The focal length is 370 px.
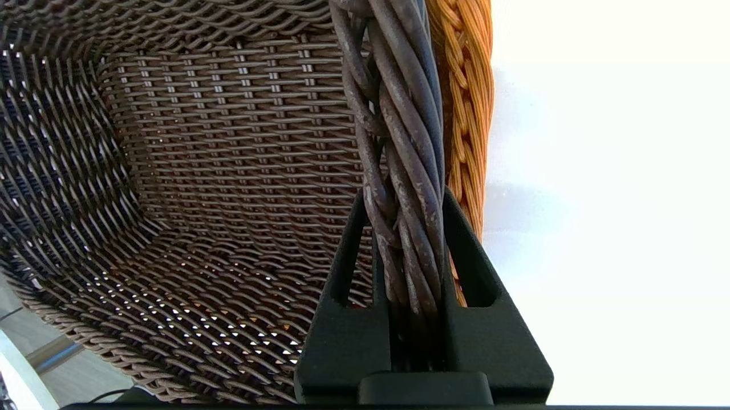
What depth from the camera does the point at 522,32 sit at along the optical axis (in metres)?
0.23

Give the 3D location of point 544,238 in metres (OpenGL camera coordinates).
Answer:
(0.127, -0.022, -0.260)

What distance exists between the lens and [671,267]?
0.765 feet

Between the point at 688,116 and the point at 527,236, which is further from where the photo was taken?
the point at 527,236

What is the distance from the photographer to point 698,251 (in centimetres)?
22.5

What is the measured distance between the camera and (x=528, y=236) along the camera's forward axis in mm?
264

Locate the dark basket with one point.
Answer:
[188, 188]

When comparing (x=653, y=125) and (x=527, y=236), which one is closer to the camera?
(x=653, y=125)

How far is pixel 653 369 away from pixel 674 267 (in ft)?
0.26

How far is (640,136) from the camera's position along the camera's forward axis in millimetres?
220

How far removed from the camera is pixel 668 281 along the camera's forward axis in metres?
0.24

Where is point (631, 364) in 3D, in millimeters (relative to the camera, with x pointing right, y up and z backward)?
(190, -113, -261)

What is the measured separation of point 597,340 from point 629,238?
81 mm

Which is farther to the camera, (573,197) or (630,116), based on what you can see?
(573,197)

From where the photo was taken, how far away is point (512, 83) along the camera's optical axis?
0.792 ft

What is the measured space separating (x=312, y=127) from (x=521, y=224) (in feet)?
0.53

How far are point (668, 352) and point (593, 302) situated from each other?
0.06 meters

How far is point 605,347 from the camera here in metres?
0.27
